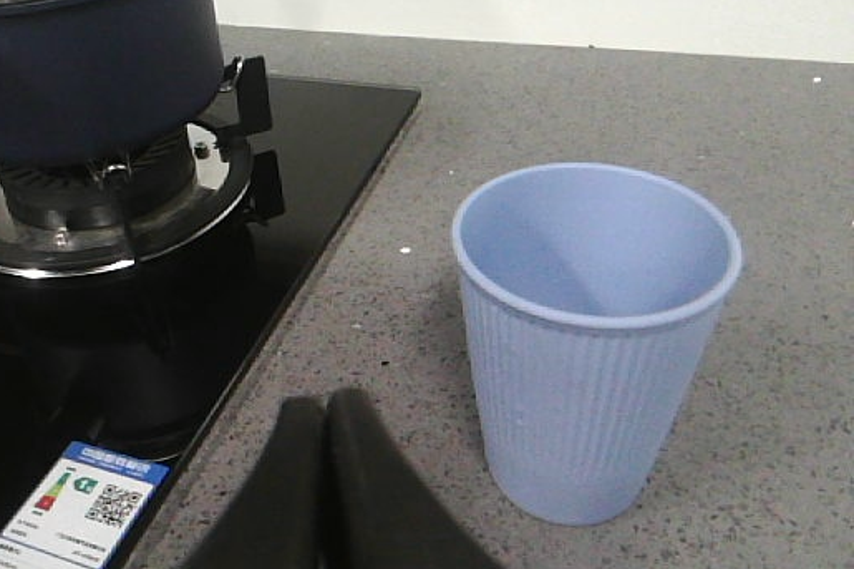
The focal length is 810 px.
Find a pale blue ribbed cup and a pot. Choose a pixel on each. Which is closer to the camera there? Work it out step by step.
Pale blue ribbed cup: pixel (601, 267), depth ≈ 29.0 cm
Pot: pixel (52, 25), depth ≈ 35.4 cm
Comparison: 29.0 < 35.4
Answer: pale blue ribbed cup
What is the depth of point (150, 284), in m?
0.416
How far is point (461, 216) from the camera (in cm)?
26.4
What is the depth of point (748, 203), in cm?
43.5
